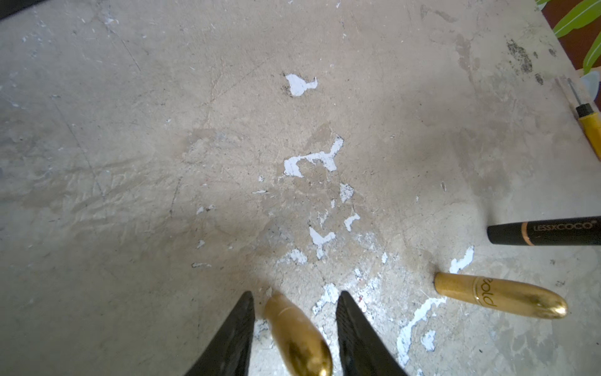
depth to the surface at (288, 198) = 16 centimetres
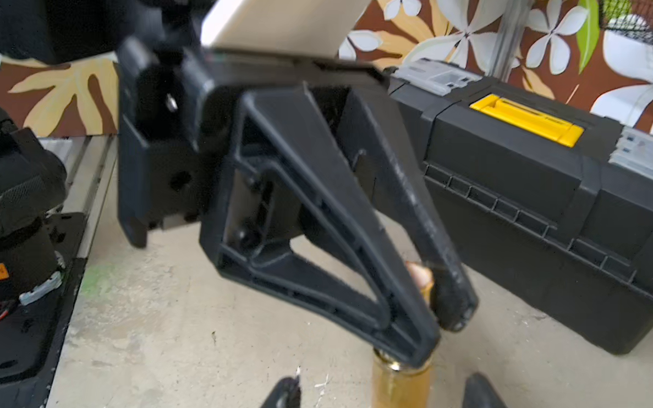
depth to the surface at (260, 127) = 10 centimetres
